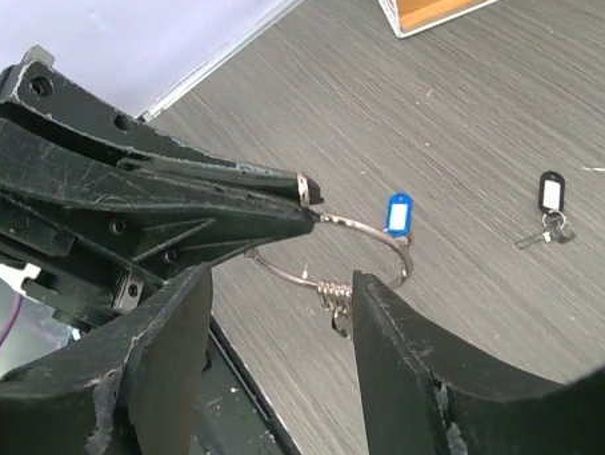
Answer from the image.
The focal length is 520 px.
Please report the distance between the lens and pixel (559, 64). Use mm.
542mm
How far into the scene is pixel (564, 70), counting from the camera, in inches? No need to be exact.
21in
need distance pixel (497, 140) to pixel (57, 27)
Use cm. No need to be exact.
52cm
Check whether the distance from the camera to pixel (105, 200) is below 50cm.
Yep
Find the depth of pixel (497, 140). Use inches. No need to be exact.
21in
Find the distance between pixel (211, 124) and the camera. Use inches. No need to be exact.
25in
